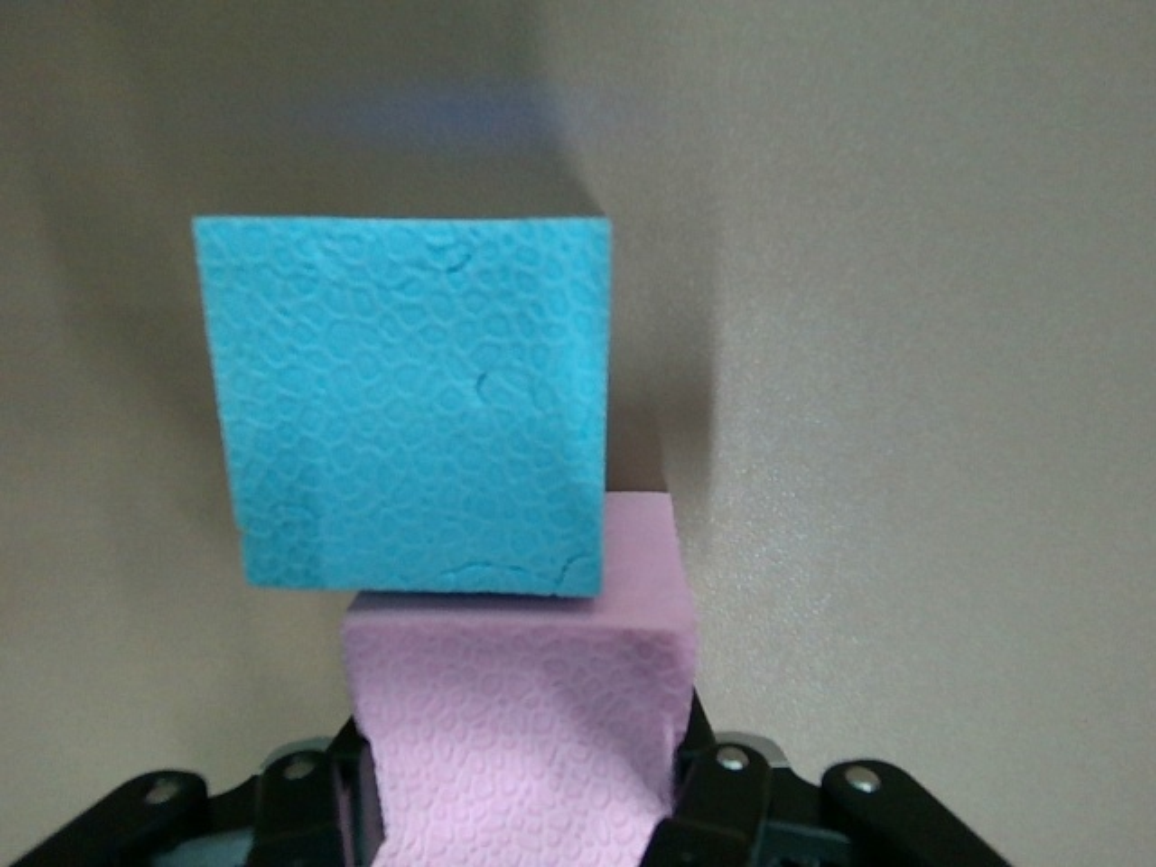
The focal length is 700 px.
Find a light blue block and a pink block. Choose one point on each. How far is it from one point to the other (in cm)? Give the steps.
Light blue block: pixel (410, 365), depth ≈ 10.6 cm
Pink block: pixel (524, 721), depth ≈ 11.4 cm
Offset in the image plane ≈ 6.0 cm
Depth offset = 11.4 - 10.6 = 0.8 cm
Distance = √(offset in the image plane² + depth offset²) = √(6.0² + 0.8²) = 6.1 cm
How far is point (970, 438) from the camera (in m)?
0.169
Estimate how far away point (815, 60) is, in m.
0.146
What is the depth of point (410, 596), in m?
0.116
